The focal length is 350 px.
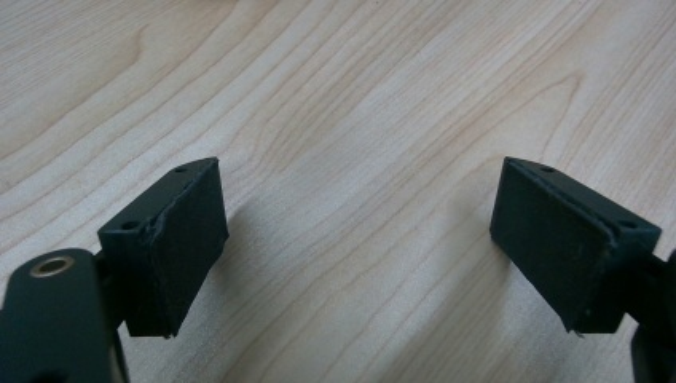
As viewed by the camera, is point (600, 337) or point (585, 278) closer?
point (585, 278)

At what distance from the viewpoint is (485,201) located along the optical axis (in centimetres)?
10.8

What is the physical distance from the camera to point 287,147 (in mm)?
114

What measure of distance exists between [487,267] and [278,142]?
7.5cm

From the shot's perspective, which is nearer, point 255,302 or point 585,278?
point 585,278

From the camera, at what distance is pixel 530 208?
0.081 metres

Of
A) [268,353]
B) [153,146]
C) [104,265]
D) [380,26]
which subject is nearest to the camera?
[104,265]

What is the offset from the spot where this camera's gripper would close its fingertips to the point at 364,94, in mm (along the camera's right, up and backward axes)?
(5, 30, -15)

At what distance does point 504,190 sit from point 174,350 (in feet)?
0.315

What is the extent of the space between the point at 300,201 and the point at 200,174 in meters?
0.034

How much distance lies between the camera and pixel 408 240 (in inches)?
4.05

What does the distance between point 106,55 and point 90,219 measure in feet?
0.213

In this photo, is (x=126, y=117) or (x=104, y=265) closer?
(x=104, y=265)

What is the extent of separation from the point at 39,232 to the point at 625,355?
0.168 m

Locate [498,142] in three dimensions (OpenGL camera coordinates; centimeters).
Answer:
(5.4, 1.7, -11.6)

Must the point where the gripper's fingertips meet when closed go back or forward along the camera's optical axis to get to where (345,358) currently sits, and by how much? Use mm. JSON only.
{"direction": "back", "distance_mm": 17}

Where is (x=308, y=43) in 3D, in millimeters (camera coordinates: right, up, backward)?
(-11, 56, -132)

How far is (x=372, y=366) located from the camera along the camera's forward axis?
9.0 cm

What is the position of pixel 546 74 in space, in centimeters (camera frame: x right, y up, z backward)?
(7.7, 4.4, -12.8)

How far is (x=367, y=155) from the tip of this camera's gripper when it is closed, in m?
0.010

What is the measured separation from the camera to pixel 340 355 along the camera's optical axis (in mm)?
91

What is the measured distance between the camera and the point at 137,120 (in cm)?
11.7

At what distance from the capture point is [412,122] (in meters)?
0.119

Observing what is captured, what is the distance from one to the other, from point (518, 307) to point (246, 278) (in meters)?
0.077

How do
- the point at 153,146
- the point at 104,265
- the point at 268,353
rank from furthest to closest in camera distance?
the point at 153,146 > the point at 268,353 > the point at 104,265

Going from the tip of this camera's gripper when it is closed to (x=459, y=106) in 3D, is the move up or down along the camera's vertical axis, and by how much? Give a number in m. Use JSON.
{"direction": "up", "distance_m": 0.026}

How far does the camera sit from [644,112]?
12.2 cm
